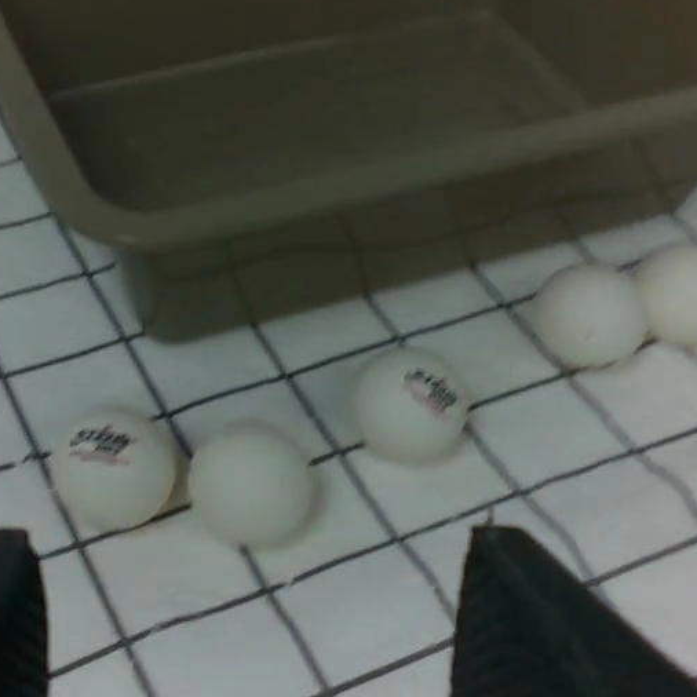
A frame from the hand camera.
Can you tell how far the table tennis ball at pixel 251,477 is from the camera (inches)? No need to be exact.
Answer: 15
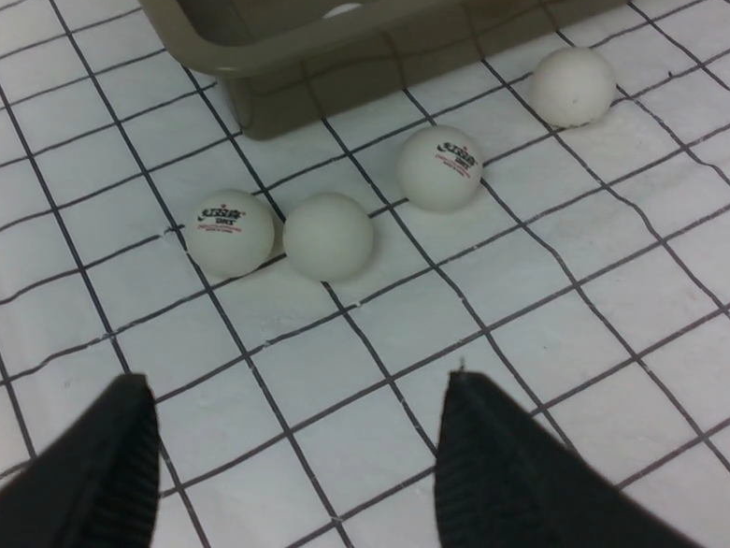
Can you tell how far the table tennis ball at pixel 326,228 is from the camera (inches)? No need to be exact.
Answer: 14
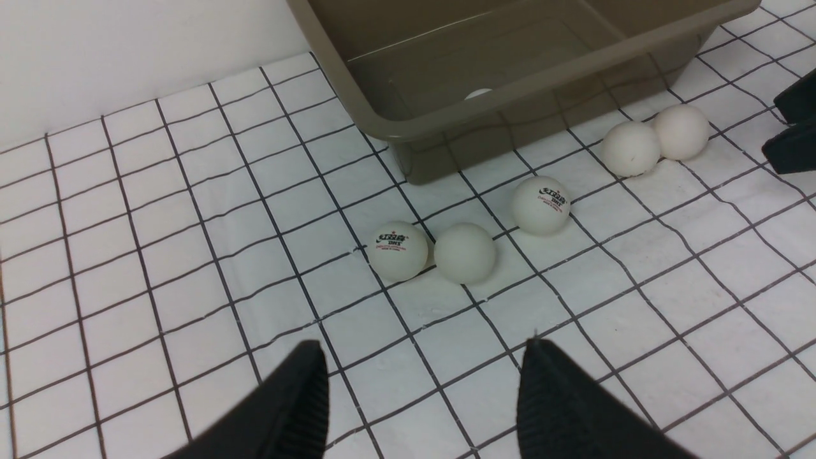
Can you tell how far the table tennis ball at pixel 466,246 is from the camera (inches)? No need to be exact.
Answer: 14
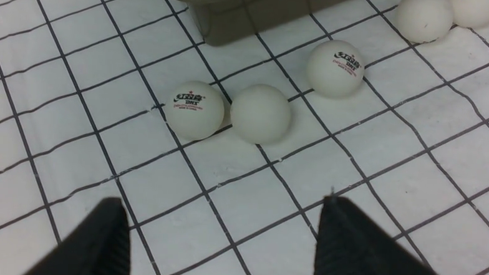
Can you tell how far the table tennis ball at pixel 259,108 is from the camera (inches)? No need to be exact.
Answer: 14
